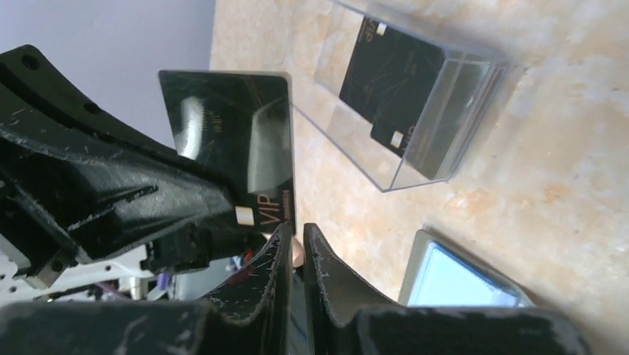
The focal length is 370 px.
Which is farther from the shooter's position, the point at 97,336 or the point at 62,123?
the point at 62,123

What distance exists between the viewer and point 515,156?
0.231 m

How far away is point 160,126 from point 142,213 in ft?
2.027

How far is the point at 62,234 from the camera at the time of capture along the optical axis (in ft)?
0.564

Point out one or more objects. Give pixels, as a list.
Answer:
- clear box (469, 111)

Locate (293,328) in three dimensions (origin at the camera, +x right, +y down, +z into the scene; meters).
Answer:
(-0.027, 0.195, 0.478)

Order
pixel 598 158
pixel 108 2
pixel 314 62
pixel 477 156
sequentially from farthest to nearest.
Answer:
pixel 108 2, pixel 314 62, pixel 477 156, pixel 598 158

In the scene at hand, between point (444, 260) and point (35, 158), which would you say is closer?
point (35, 158)

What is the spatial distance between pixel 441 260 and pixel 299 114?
9.27 inches

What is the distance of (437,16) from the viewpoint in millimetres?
267

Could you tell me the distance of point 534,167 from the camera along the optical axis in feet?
0.727

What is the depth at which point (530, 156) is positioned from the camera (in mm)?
223

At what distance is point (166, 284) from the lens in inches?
41.48

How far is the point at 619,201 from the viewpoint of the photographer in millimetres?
189

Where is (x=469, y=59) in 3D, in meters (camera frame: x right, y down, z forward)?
(0.085, -0.064, 0.204)

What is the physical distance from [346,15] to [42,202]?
289mm

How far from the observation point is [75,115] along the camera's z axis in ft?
0.558

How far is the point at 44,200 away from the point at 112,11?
558 mm
